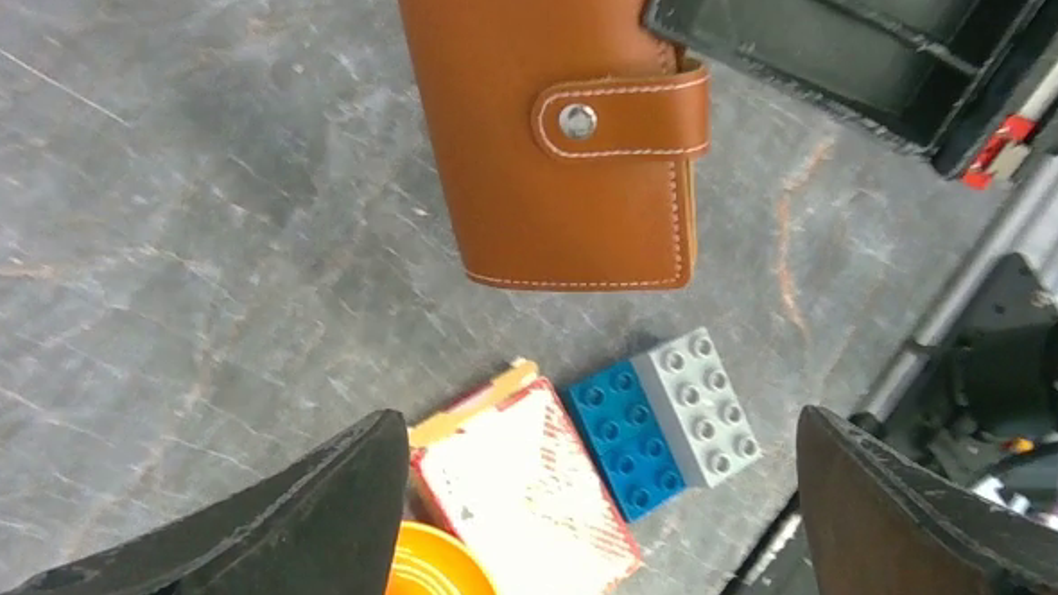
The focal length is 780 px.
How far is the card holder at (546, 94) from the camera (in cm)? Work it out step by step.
True size ~ 7.6 cm
Edges: (425, 116), (702, 64)
Apparent size = sqrt((702 - 425)**2 + (116 - 64)**2) = 282 px
Depth = focal length * true size / apparent size = 780 * 7.6 / 282 = 21.0 cm
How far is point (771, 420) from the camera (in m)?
0.40
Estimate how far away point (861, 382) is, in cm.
43.4
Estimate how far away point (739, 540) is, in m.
0.38
